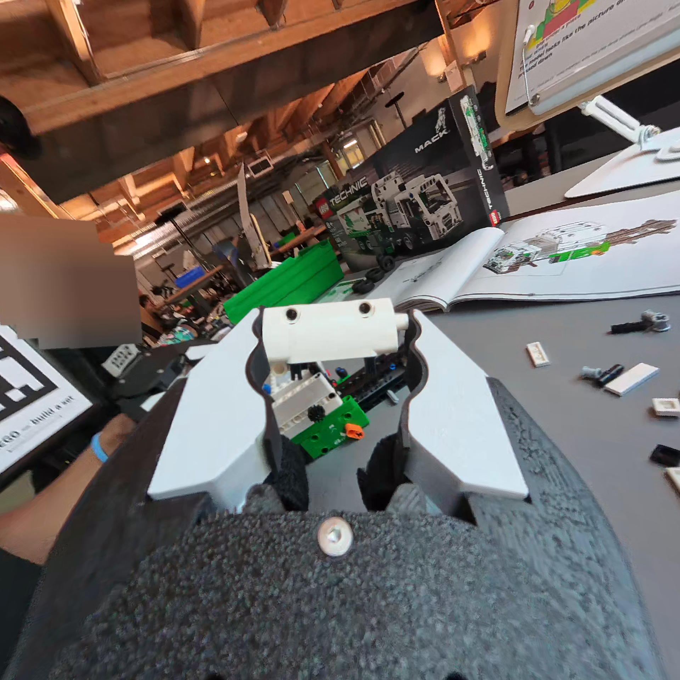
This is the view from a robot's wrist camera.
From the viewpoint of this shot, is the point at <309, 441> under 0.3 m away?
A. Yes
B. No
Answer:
A
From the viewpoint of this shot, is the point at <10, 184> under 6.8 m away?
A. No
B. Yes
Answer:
B
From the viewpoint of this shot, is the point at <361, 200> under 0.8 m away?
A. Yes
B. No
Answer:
A
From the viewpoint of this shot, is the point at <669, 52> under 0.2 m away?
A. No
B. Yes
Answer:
A
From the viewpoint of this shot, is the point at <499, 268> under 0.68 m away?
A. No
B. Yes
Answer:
B
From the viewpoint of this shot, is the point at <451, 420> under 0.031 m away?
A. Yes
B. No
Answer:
B
